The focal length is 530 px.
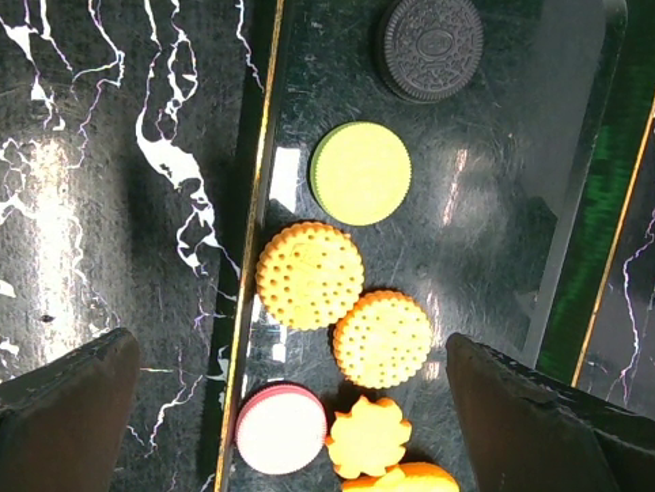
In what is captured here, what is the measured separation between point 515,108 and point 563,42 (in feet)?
0.123

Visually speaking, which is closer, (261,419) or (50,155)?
(50,155)

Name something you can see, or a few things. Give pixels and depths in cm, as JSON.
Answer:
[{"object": "dark sandwich cookie", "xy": [430, 42], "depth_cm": 22.4}, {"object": "orange flower", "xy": [368, 436], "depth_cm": 25.4}]

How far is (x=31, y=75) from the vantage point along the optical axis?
19.9 cm

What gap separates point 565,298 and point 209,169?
195 millimetres

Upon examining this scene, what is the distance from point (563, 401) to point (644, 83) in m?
0.220

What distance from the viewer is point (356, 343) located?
245 mm

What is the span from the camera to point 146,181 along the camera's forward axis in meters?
0.219

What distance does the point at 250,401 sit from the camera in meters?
0.244

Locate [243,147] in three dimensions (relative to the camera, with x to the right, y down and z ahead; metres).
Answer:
(-0.036, -0.042, 0.227)

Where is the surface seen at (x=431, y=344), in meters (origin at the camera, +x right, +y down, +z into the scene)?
(0.053, 0.051, 0.271)

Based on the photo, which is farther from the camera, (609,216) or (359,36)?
(609,216)

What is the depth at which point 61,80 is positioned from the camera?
202 mm

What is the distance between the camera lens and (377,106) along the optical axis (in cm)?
23.7

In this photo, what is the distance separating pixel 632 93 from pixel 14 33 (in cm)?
27.1

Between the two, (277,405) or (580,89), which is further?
(580,89)

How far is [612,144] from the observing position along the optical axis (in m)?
0.268

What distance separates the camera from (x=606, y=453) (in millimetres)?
74
